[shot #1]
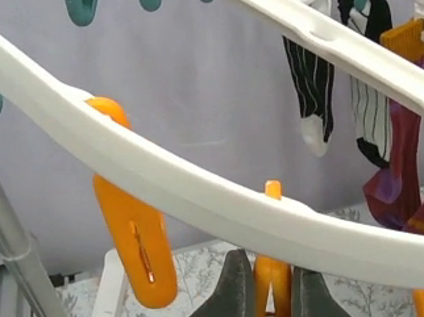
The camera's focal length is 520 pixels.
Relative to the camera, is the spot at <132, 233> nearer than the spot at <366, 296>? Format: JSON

{"estimate": true}

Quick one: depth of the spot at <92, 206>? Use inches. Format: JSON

{"estimate_in": 27.3}

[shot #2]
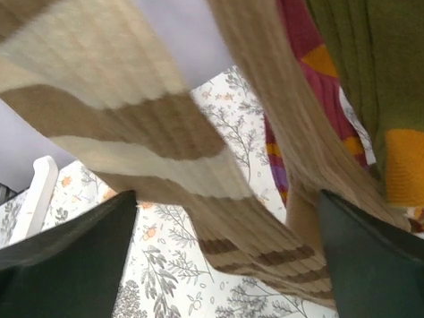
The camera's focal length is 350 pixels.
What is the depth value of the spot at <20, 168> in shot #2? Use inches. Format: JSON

{"estimate_in": 23.4}

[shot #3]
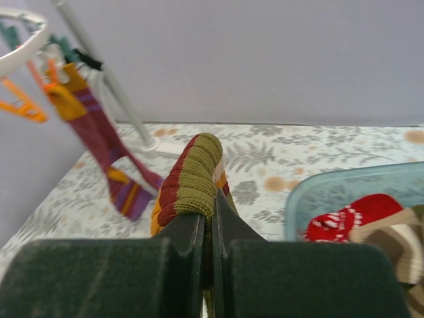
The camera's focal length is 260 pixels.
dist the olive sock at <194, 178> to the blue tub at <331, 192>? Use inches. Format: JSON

{"estimate_in": 16.7}

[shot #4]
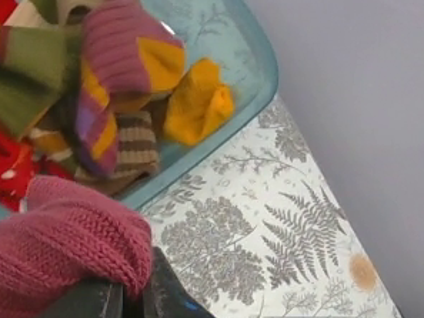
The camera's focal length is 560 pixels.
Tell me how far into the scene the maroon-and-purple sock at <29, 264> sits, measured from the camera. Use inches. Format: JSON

{"estimate_in": 4.5}

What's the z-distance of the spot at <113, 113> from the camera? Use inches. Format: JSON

{"estimate_in": 17.5}

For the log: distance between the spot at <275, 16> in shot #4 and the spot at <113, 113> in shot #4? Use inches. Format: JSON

{"estimate_in": 13.2}

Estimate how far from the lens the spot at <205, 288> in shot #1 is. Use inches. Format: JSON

{"estimate_in": 26.4}

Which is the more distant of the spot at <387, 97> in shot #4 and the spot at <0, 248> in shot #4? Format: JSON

{"estimate": "spot at <387, 97> in shot #4"}

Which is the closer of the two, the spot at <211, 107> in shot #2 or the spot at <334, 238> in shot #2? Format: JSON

{"estimate": "spot at <334, 238> in shot #2"}

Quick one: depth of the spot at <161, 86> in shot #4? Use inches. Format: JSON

{"estimate_in": 17.4}

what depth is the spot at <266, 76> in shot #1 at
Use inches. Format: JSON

{"estimate_in": 24.6}

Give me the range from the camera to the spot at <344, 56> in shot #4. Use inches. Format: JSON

{"estimate_in": 25.9}

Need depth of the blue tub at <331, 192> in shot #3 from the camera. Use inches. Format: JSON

{"estimate_in": 18.6}

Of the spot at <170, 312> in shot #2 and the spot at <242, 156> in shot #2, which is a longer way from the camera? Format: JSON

{"estimate": "spot at <242, 156> in shot #2"}

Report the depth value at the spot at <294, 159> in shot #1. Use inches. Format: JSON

{"estimate_in": 28.0}

